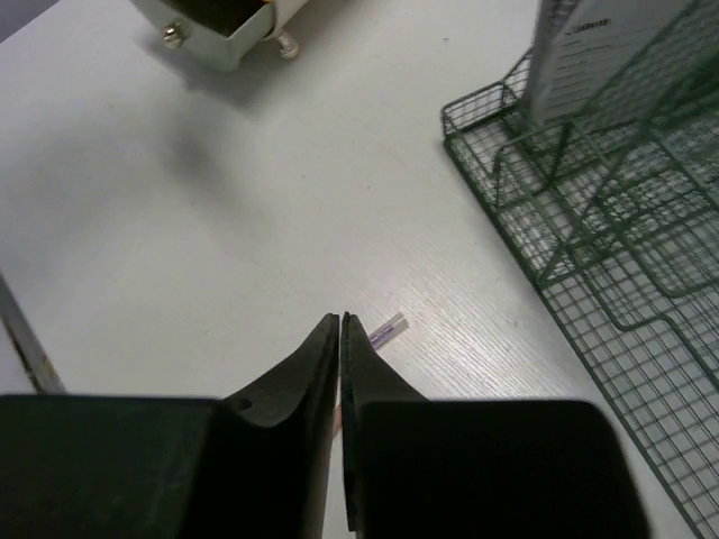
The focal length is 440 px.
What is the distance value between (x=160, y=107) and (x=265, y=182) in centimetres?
18.9

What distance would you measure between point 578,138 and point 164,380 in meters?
0.440

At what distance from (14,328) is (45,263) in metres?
0.073

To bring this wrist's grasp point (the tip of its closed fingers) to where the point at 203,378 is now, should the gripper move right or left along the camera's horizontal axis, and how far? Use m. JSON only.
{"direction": "left", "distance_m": 0.133}

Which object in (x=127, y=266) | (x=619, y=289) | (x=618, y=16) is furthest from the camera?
(x=127, y=266)

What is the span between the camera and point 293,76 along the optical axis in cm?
50.4

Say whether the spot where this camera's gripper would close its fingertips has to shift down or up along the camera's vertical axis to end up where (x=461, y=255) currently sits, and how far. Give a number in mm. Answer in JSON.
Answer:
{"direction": "up", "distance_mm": 35}

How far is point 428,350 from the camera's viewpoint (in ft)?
1.204

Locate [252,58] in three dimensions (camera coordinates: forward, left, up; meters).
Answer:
(0.526, 0.130, 0.262)

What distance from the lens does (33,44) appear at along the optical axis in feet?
2.011

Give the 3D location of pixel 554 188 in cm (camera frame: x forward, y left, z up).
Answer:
(39.7, -17.6, 8.0)

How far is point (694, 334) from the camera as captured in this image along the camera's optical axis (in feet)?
1.098

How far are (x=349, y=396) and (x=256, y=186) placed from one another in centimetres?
40.5

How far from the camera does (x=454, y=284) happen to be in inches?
15.12

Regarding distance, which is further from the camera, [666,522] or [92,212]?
[92,212]

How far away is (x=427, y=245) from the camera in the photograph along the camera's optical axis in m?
0.401

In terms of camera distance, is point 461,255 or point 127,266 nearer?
point 461,255

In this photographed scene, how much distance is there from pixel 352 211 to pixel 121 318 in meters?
0.249

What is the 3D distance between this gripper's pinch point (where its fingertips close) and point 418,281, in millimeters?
249

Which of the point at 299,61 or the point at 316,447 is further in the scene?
the point at 299,61

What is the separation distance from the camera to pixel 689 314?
34.1cm

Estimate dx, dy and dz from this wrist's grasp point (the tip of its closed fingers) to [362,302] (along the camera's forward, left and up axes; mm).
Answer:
(243, -8, -7)

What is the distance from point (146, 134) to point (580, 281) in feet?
1.605

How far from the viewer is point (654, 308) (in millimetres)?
348

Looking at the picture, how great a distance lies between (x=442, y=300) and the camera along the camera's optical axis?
0.381 meters

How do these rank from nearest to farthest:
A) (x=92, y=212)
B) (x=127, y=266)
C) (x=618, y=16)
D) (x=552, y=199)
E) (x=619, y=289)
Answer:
1. (x=618, y=16)
2. (x=619, y=289)
3. (x=552, y=199)
4. (x=127, y=266)
5. (x=92, y=212)

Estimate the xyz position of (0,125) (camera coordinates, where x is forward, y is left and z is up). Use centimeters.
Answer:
(56.3, 46.5, 19.5)
